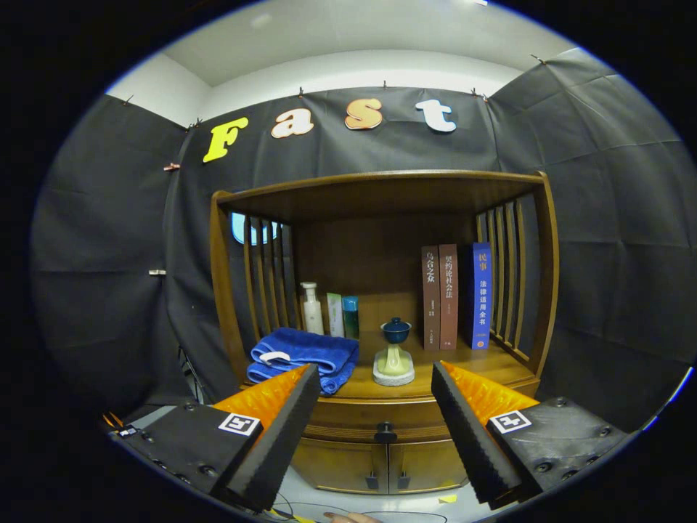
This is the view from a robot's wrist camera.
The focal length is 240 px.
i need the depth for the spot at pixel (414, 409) Its depth is about 11.3 inches.
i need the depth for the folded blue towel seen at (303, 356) Its depth is about 15.2 inches.
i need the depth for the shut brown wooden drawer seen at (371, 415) Its depth is about 11.8 inches.
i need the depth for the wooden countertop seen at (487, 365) Its depth is about 13.9 inches.
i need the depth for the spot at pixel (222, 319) Its depth is about 13.7 inches.
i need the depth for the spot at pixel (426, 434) Its depth is about 10.9 inches.
